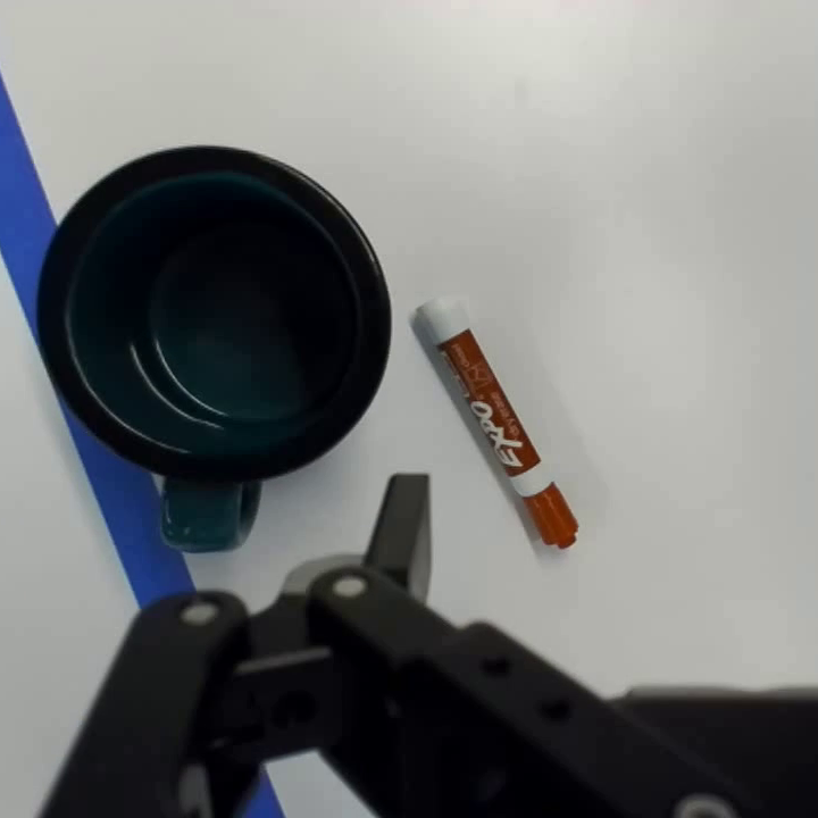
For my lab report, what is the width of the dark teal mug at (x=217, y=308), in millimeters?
Probably around 103 millimeters.
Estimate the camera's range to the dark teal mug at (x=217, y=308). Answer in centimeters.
Roughly 32.4 centimeters.
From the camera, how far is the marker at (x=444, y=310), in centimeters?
It's roughly 34.6 centimeters from the lens.
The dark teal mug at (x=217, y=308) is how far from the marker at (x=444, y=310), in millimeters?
Approximately 90 millimeters.
